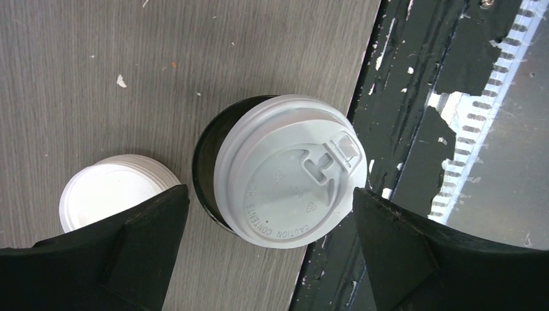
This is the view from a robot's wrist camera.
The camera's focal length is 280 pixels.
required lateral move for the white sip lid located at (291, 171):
Right
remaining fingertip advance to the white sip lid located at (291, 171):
0.006m
